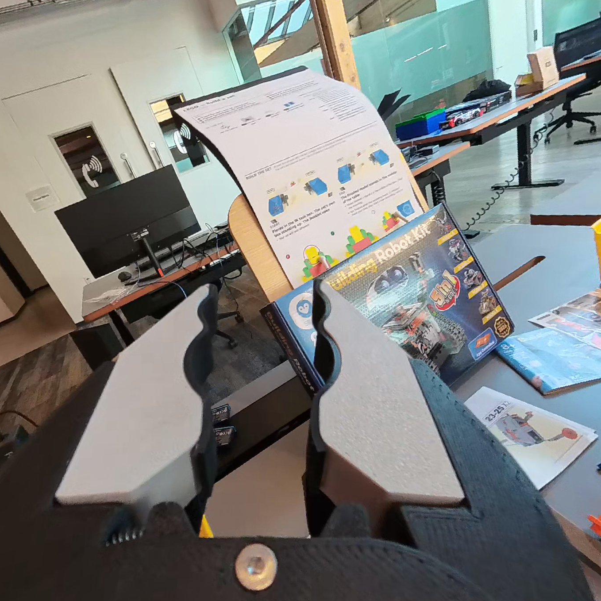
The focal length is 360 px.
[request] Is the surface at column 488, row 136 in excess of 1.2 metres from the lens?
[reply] Yes
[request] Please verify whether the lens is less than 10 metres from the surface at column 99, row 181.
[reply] Yes
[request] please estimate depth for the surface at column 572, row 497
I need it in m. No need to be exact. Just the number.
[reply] 0.4
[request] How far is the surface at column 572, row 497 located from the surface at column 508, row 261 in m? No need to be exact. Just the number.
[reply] 0.6
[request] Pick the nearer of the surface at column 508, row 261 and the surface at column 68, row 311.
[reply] surface at column 508, row 261
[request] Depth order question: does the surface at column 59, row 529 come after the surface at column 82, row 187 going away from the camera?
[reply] No
